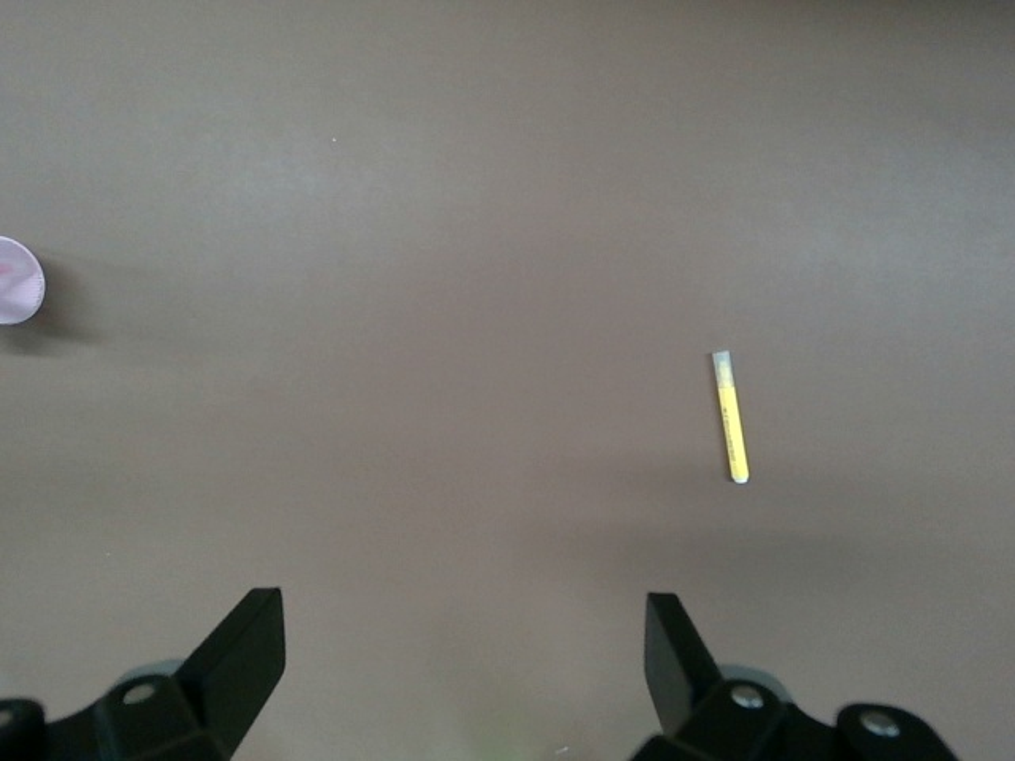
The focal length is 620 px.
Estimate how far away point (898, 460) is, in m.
0.610
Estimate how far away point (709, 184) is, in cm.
56.9
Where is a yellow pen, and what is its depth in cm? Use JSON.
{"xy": [723, 365], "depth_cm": 59.2}
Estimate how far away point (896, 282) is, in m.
0.584
